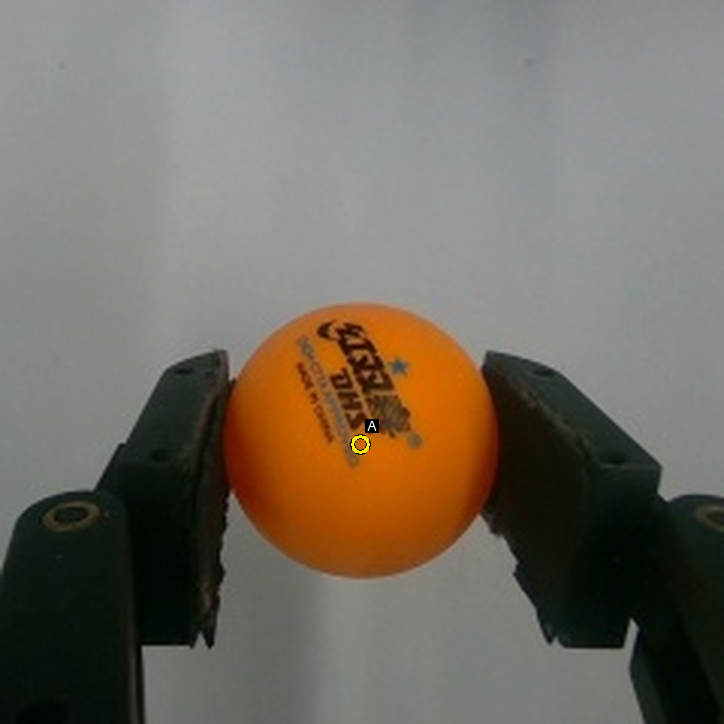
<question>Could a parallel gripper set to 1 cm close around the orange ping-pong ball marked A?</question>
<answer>no</answer>
